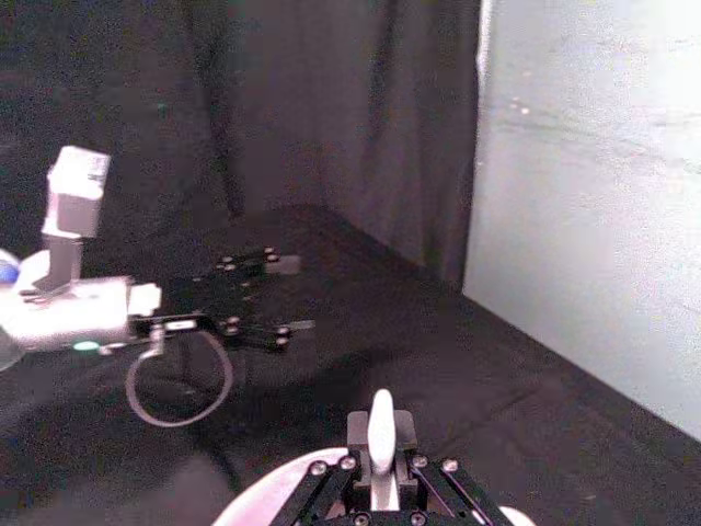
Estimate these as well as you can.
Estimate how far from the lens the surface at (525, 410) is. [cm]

41.0 cm.

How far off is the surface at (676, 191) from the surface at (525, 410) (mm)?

422 mm.

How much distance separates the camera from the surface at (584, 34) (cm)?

63.9 cm.

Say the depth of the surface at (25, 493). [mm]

363 mm.

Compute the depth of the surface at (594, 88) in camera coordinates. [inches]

25.6 in.

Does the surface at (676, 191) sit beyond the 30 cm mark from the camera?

Yep.

